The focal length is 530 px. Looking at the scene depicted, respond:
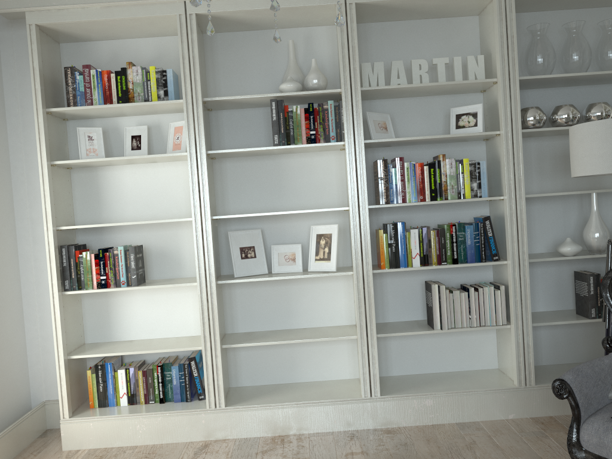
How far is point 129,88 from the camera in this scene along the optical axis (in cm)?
340

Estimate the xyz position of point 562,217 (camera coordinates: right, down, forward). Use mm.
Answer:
(1769, -80, 3660)

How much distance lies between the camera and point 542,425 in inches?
125

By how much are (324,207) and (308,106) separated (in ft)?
2.33

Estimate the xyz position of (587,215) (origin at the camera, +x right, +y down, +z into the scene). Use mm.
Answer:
(1944, -97, 3663)

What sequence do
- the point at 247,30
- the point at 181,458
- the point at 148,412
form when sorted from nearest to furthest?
the point at 181,458 < the point at 148,412 < the point at 247,30

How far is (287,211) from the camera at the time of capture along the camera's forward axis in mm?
3312

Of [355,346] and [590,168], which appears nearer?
[590,168]

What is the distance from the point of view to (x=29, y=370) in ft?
12.0

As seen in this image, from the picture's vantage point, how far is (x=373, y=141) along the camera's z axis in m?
3.30

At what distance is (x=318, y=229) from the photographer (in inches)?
138

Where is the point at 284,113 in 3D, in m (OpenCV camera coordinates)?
(-0.13, -0.72, 3.30)

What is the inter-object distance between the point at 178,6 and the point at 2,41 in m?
1.34

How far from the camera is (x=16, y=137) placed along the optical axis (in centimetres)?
360

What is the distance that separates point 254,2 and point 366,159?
1.23 m

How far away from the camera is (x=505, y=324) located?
337 cm

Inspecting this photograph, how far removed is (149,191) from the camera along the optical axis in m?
3.63

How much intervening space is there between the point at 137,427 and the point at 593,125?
3113 millimetres

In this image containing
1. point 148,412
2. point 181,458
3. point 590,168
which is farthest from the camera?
point 148,412

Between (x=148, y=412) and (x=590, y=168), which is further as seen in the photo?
(x=148, y=412)

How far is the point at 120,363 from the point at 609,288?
9.79 ft

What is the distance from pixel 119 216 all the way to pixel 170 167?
0.48 meters

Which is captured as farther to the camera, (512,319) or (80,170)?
(80,170)
